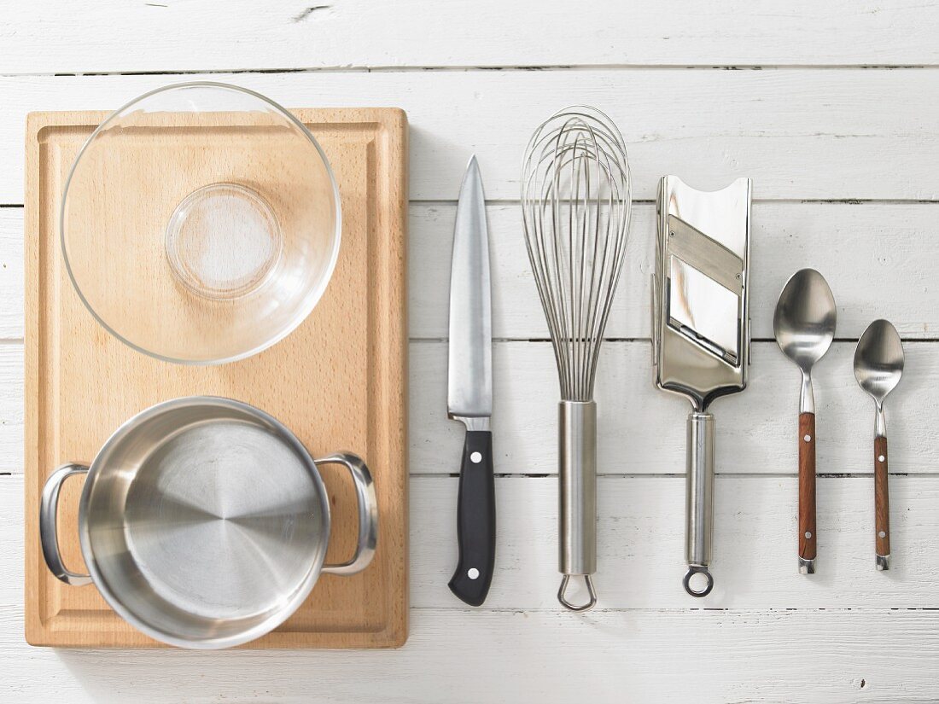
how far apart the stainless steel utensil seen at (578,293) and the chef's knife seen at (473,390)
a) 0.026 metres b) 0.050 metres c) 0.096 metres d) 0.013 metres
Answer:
c)
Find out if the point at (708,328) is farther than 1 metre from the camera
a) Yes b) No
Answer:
b)
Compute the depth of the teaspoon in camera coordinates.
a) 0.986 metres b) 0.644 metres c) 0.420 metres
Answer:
b)
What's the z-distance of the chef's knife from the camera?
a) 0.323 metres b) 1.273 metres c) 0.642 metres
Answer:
c)
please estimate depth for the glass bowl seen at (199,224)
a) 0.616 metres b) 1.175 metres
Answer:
a)
